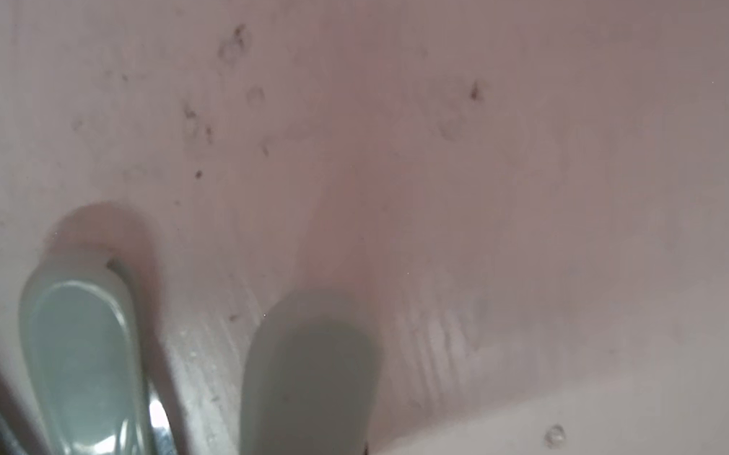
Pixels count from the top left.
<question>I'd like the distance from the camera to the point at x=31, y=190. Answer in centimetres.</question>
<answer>8.3 cm.</answer>
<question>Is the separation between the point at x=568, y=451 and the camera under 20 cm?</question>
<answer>Yep.</answer>
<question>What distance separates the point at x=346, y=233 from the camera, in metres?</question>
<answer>0.092 m.</answer>
